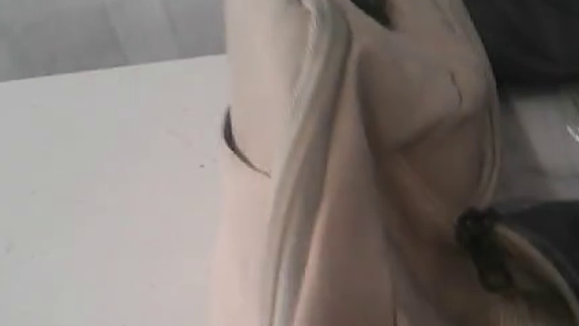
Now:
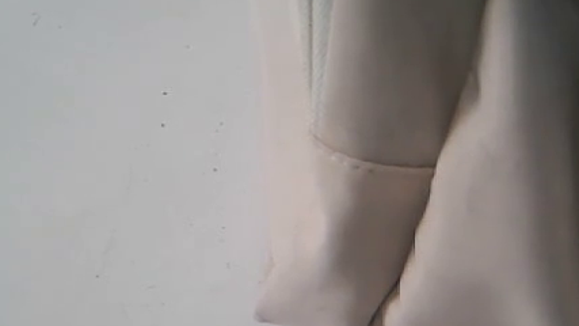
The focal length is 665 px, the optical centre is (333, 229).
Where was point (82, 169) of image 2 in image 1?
out of view
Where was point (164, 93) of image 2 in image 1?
[130, 322]
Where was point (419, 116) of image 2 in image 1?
out of view
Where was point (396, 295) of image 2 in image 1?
out of view
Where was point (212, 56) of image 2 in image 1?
[175, 288]
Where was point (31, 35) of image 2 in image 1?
[9, 257]
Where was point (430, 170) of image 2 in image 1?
out of view
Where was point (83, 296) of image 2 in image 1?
out of view
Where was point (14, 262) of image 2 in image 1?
out of view
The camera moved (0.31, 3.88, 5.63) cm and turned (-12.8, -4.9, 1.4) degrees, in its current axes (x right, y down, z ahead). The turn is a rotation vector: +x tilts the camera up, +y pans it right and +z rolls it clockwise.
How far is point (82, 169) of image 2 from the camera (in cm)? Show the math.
Match in image 1: out of view, so can't triangulate
Estimated depth ≈ 32.3 cm
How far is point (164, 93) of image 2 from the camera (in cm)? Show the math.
Match in image 1: (130, 322)
Lens distortion: small
Without the rotation = (130, 322) rotated by (12.8, 4.9, -1.4) degrees = (193, 176)
Disparity in y = 176 − 93 = 83 px
Pixels from centre = 176 − 229 = -53 px
Depth = (focal length × move down − pixels from centre × move ahead) / disparity = (665 × 3.88 − (-53) × 5.63) / 83 = (2580.2 − (-298.39)) / 83 = 2878.59 / 83 = 34.7 cm
